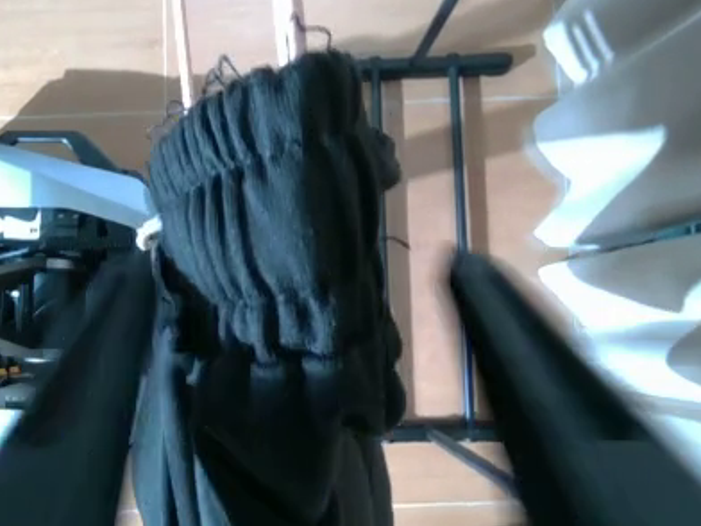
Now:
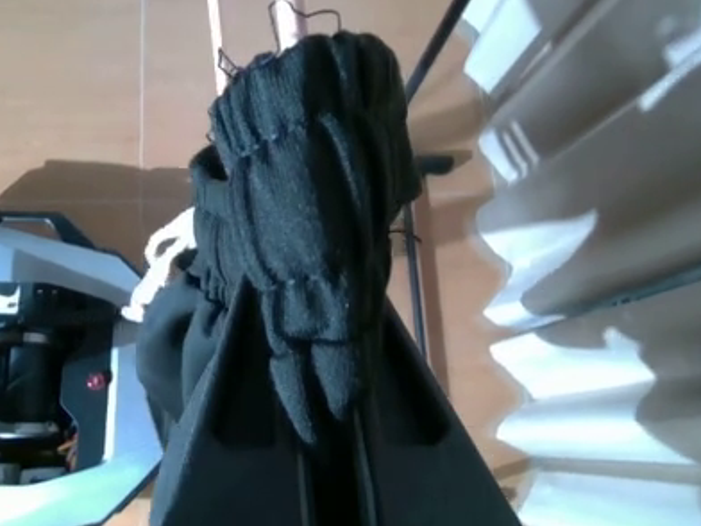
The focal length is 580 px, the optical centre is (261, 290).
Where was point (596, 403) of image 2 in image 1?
[649, 337]
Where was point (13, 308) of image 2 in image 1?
[35, 234]
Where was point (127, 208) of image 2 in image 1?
[154, 120]
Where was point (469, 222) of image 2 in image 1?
[526, 130]
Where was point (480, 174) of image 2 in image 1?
[543, 73]
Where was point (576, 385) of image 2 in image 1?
[632, 316]
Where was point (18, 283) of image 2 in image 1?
[38, 208]
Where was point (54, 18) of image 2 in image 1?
out of view
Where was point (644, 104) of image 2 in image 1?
out of view
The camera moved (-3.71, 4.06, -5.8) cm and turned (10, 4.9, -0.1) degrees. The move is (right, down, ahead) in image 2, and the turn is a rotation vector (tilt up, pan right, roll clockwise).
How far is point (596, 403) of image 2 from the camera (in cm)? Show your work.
Match in image 1: (649, 337)
Lens distortion: small
With the camera's turn undone = (649, 337) rotated by (-10, -4.9, 0.1) degrees = (591, 437)
Shift in y = 437 - 403 = 34 px
Pixels from centre = 437 - 290 = 147 px
Depth = (focal length × move down - pixels from centre × move ahead) / shift = (580 × 4.06 - 147 × (-5.8)) / 34 = (2354.8 - (-852.6)) / 34 = 3207.4 / 34 = 94.3 cm
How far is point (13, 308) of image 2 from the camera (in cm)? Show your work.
Match in image 1: (35, 234)
Lens distortion: small
With the camera's turn undone = (35, 234) rotated by (-10, -4.9, 0.1) degrees = (-24, 335)
Shift in x = -24 - 13 = -37 px
Pixels from centre = -24 - 261 = -285 px
Depth = (focal length × move right - pixels from centre × move ahead) / shift = (580 × (-3.71) - (-285) × (-5.8)) / (-37) = (-2151.8 - 1653) / (-37) = -3804.8 / (-37) = 102.8 cm
